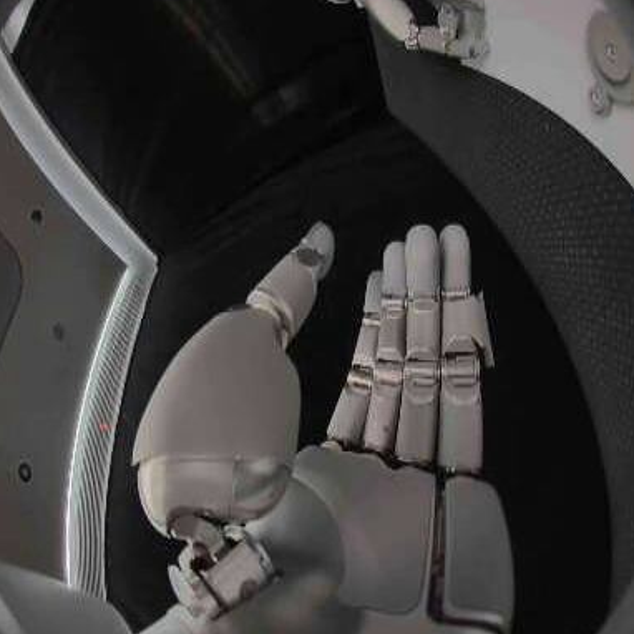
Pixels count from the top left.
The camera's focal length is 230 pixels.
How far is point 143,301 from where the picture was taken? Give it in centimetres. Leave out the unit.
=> 119.6
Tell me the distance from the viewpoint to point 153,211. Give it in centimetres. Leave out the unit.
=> 118.9
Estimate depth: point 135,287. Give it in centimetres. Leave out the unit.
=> 116.3
